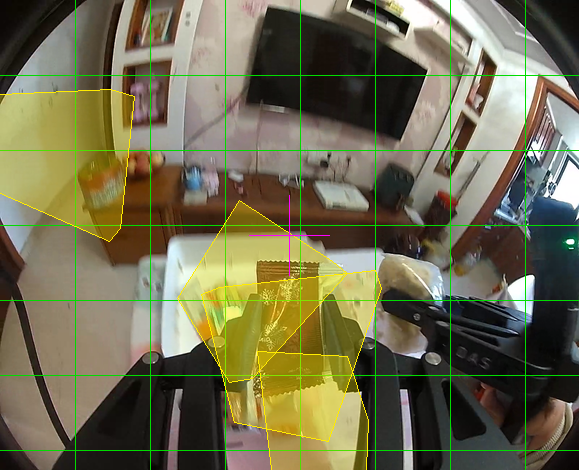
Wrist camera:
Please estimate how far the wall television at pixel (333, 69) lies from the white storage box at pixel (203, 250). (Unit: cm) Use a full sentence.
As the crow flies, the wall television at pixel (333, 69) to the white storage box at pixel (203, 250) is 117.2 cm.
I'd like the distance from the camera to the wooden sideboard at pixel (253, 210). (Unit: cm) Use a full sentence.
Along the camera's viewing axis, the wooden sideboard at pixel (253, 210) is 114.2 cm out.
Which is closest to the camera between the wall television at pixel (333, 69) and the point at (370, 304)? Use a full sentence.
Comparing how far the wall television at pixel (333, 69) and the point at (370, 304) are from the camera, the nearer is the point at (370, 304).
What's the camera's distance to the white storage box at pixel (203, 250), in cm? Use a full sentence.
From where the picture was taken, the white storage box at pixel (203, 250) is about 43.5 cm away.
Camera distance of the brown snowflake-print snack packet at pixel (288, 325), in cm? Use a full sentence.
Measured from the camera, the brown snowflake-print snack packet at pixel (288, 325) is 10.8 cm away.
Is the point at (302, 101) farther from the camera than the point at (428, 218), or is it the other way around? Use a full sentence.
Of the point at (302, 101) and the point at (428, 218), the one farther from the camera is the point at (428, 218).
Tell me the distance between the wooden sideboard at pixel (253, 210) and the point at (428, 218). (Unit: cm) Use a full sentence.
The wooden sideboard at pixel (253, 210) and the point at (428, 218) sit about 143.5 cm from each other.
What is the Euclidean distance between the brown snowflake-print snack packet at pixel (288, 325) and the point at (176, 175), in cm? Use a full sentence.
distance from the brown snowflake-print snack packet at pixel (288, 325) to the point at (176, 175) is roughly 116.8 cm
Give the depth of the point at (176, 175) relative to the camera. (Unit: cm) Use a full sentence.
The photo places the point at (176, 175) at a depth of 103.2 cm.
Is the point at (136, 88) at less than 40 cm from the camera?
nope
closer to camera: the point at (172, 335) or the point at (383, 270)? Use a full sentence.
Between the point at (172, 335) and the point at (383, 270), the one more in the foreground is the point at (383, 270).
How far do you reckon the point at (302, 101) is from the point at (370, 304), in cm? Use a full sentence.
The distance separating the point at (302, 101) and the point at (370, 304) is roughly 110.6 cm.
